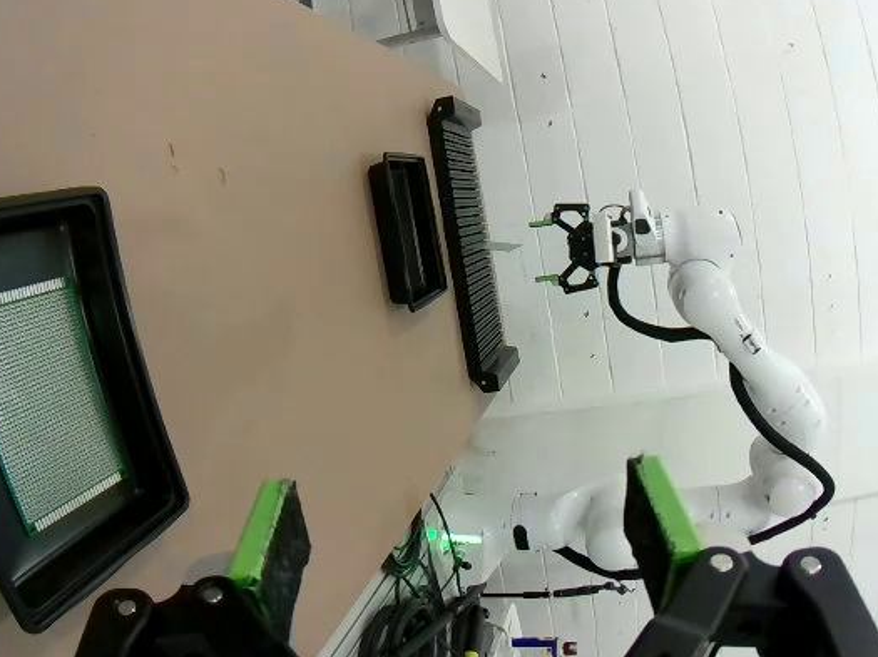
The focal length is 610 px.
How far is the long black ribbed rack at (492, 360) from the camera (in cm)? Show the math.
Actual size ≈ 47.0 cm
Edge pixels: (449, 98), (496, 390)
Size in pixels = √((496 − 449)² + (390 − 98)²) = 296 px
Depth = focal length × actual size ÷ size in pixels = 610 × 47.0 ÷ 296 = 96.9 cm
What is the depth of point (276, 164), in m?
0.500
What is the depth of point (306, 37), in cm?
56.5
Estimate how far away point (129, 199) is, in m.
0.328
